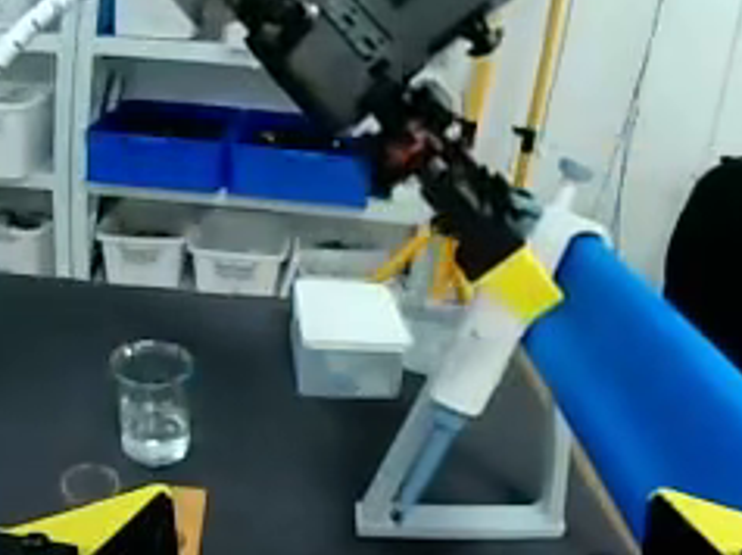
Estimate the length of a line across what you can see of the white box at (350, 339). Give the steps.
Physical size ≈ 10.9 cm
Edge pixels: (294, 339), (409, 339)
Size in pixels = 409 - 294 = 115 px
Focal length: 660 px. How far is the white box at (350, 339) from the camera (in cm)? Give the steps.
Distance = focal length * physical size / size in pixels = 660 * 10.9 / 115 = 62.6 cm
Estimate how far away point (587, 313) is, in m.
0.29
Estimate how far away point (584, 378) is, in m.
0.28
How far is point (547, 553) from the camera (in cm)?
46.9
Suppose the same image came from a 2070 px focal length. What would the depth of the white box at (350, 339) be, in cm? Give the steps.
Distance = focal length * physical size / size in pixels = 2070 * 10.9 / 115 = 196.2 cm
